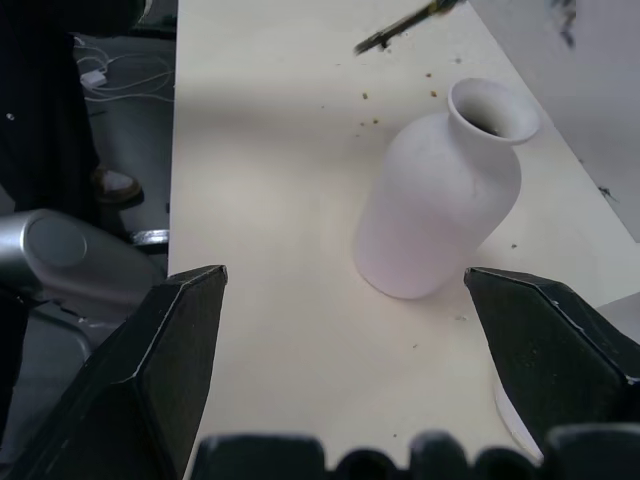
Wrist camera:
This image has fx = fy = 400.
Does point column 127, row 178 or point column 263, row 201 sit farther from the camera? Point column 127, row 178
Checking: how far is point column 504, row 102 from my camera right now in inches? 8.0 inches
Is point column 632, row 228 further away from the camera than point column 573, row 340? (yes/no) Yes
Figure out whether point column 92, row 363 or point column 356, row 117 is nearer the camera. Point column 92, row 363
